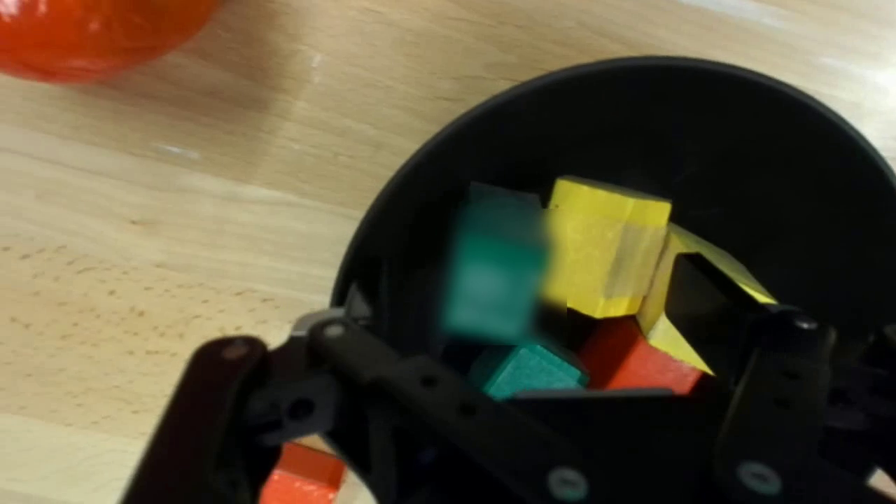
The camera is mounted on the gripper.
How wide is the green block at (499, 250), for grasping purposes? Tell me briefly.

My estimate is 29 millimeters.

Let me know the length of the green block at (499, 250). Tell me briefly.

close to 52 millimeters

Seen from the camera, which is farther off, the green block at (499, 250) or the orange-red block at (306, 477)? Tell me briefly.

Probably the orange-red block.

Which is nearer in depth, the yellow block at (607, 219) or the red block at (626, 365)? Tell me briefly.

the yellow block

